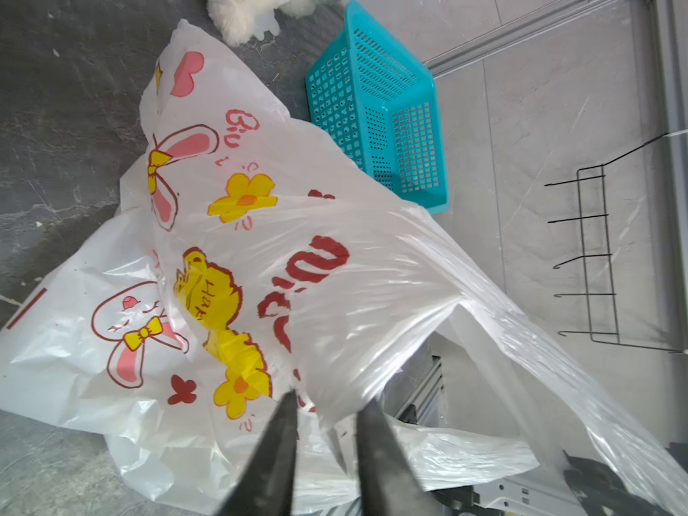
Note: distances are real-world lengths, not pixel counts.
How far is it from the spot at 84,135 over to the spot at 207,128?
The distance from the spot at 84,135 to the spot at 207,128 is 14.1 centimetres.
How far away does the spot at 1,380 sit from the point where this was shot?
The depth of the spot at 1,380 is 15.5 centimetres.
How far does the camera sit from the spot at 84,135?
The photo places the spot at 84,135 at a depth of 20.1 centimetres.
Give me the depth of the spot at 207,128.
Looking through the camera, the spot at 207,128 is about 14.1 centimetres away.
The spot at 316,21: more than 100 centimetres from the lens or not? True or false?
False
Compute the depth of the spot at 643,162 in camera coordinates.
The spot at 643,162 is at a depth of 60.0 centimetres.
